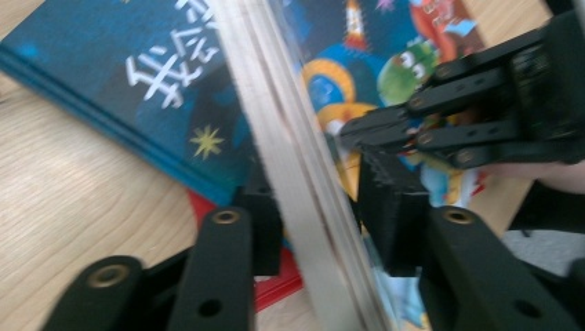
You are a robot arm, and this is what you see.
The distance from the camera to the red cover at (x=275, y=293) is 19 centimeters.
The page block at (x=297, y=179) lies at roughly 8 centimeters from the camera.
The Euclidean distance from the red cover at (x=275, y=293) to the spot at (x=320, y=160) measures 13 centimeters.
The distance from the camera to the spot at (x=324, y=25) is 21 centimeters.
